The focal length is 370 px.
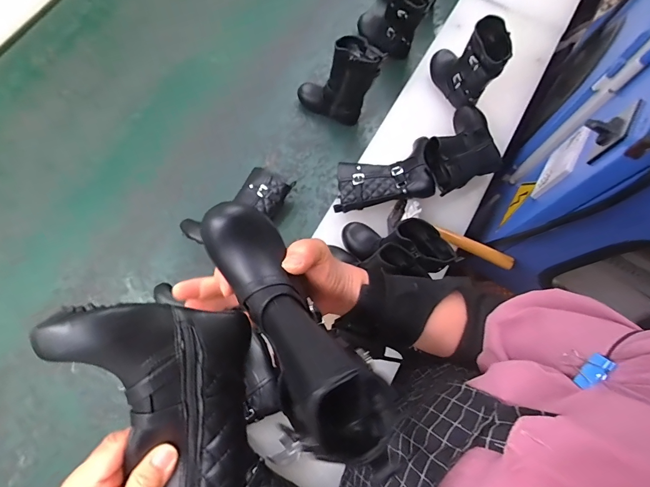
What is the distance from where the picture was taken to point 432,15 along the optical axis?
969 millimetres

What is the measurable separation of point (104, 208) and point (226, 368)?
61.1 centimetres

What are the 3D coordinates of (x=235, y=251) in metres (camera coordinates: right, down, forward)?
(-0.074, 0.006, 0.304)

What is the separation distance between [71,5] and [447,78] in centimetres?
93.3

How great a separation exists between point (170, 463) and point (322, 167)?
61.6 cm

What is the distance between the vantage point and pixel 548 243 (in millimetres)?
606

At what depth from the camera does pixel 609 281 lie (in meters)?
0.80

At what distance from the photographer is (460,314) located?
0.39m

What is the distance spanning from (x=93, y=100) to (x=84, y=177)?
203mm

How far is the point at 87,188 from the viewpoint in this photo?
2.450 ft

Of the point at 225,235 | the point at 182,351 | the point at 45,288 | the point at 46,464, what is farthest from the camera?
the point at 45,288

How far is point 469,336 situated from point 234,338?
0.832 ft

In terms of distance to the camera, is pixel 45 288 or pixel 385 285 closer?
pixel 385 285

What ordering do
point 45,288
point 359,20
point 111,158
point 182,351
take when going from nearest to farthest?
1. point 182,351
2. point 45,288
3. point 111,158
4. point 359,20

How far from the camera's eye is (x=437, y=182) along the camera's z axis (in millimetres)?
631

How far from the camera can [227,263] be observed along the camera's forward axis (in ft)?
1.00

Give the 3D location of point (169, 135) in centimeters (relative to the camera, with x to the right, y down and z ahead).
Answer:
(-33.2, -23.1, 78.5)

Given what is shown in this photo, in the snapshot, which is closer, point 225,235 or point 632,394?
point 632,394

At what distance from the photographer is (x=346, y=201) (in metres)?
0.67

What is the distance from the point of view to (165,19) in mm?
890

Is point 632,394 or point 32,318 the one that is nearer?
point 632,394

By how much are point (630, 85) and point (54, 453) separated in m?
1.04

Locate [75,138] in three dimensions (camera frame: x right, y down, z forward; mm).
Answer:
(-533, -224, 786)
